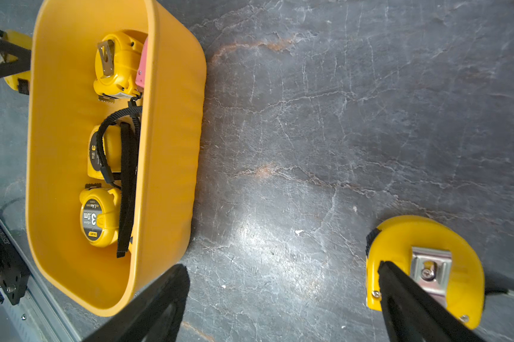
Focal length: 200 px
Relative to the camera, the storage box at <172, 141> sits at a depth of 163 mm.
In the wrist view, the vertical jog that puts the tool tip in line with the storage box at <172, 141> is 32 mm up.
The lateral offset of the storage box at <172, 141> from the gripper fingertips is 89 mm left.
